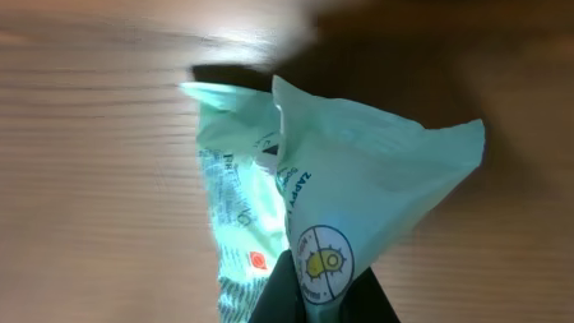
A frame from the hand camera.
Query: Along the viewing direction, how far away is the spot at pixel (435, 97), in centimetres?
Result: 11.2 cm
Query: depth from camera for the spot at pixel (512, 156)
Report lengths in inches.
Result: 4.7 in
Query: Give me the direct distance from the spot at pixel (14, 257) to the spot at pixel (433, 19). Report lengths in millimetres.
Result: 199 mm
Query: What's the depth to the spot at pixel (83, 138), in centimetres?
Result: 14.2 cm
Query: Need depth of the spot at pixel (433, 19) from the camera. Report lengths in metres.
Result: 0.099 m
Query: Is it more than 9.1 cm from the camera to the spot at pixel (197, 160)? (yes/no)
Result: yes
